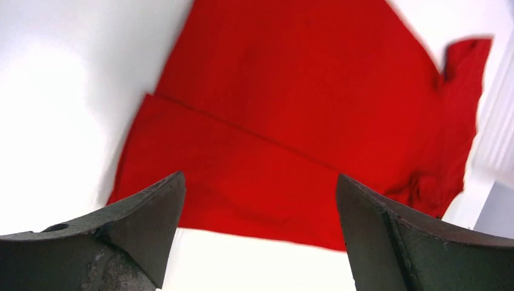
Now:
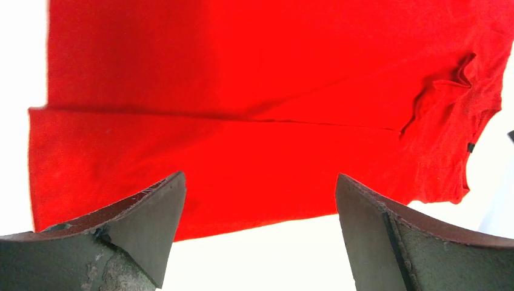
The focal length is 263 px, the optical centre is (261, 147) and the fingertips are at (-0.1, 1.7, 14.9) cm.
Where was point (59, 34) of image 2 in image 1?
[177, 49]
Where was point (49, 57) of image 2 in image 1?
[166, 63]
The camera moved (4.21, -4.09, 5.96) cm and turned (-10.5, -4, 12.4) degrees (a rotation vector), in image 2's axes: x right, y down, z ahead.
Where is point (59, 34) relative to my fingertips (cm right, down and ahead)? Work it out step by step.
In image 1: (177, 49)
Lens distortion: small
Without the rotation = (177, 49) rotated by (10.5, 4, -12.4) degrees = (165, 13)
Parallax in x = 165 - 59 = 106 px
Pixels from centre = 165 - 261 = -96 px
Depth = (focal length · move right - pixels from centre · move ahead) / parallax = (263 · 4.21 - (-96) · 5.96) / 106 = (1107.23 - (-572.16)) / 106 = 1679.39 / 106 = 15.8 cm
Right of the camera ≈ -12.4 cm
Down from the camera ≈ -7.0 cm
Offset = (right, down, depth) - fingertips = (-12.4, -7.0, 15.8) - (-0.1, 1.7, 14.9) = (-12.3, -8.7, 0.9) cm
Between the fingers? no
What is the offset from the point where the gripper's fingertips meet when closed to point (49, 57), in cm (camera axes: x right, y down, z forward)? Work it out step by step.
In image 1: (166, 63)
Lens distortion: small
Without the rotation = (166, 63) rotated by (10.5, 4, -12.4) degrees = (159, 32)
Parallax in x = 159 - 49 = 110 px
Pixels from centre = 159 - 261 = -102 px
Depth = (focal length · move right - pixels from centre · move ahead) / parallax = (263 · 4.21 - (-102) · 5.96) / 110 = (1107.23 - (-607.92)) / 110 = 1715.15 / 110 = 15.6 cm
Right of the camera ≈ -12.8 cm
Down from the camera ≈ -5.5 cm
Offset = (right, down, depth) - fingertips = (-12.8, -5.5, 15.6) - (-0.1, 1.7, 14.9) = (-12.7, -7.2, 0.7) cm
Between the fingers? no
